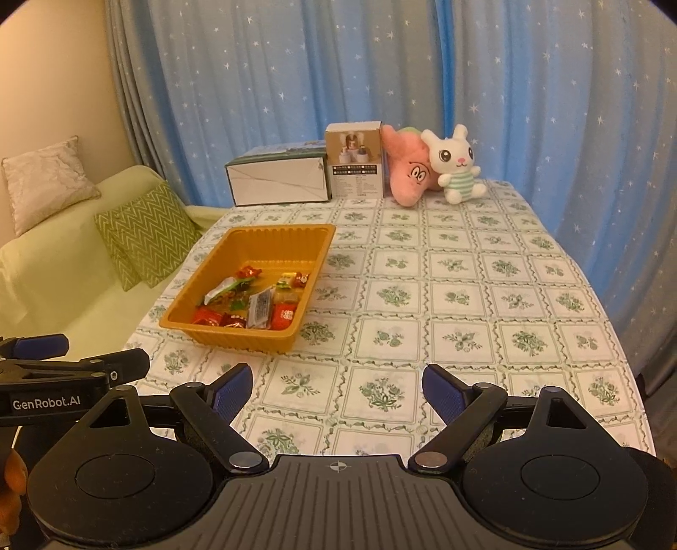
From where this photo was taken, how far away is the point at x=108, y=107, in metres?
1.155
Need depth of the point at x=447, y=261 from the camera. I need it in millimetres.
543
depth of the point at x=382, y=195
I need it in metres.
0.770
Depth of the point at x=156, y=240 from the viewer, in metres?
1.211
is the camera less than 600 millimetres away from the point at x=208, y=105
no
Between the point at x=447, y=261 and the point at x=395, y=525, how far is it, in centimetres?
54.4
